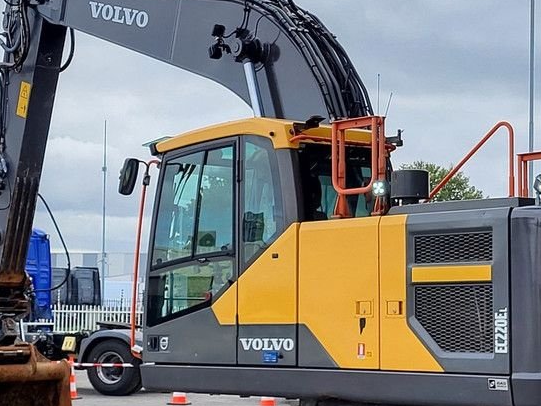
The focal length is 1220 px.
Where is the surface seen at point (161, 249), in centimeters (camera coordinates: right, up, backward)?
(-79, -34, -891)

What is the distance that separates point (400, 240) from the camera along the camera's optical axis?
721 cm

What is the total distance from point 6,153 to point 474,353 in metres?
6.86

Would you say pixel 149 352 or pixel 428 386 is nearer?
pixel 428 386

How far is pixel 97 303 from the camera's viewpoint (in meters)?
36.7

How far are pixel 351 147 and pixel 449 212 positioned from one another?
145 cm

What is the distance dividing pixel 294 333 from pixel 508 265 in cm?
169

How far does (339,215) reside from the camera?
7.77m

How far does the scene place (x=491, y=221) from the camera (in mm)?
6739

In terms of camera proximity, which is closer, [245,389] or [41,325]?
[245,389]

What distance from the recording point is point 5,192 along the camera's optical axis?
1225 cm

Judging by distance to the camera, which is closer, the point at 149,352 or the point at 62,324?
the point at 149,352

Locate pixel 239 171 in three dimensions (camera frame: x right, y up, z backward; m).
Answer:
(-0.21, 0.21, -8.30)

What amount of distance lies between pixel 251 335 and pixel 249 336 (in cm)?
2

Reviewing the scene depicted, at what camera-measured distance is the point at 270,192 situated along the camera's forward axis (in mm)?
8058

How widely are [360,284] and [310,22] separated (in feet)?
9.48

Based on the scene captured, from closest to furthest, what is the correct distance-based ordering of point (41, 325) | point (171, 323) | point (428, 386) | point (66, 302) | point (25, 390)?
point (428, 386), point (171, 323), point (25, 390), point (41, 325), point (66, 302)

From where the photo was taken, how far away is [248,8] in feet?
31.4

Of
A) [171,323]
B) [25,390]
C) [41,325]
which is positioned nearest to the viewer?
[171,323]

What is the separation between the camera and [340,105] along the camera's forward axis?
29.2 ft

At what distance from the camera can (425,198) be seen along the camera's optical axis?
7.62 m

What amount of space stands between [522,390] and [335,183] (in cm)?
189

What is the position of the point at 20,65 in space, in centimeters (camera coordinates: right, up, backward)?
(-247, 136, -1230)
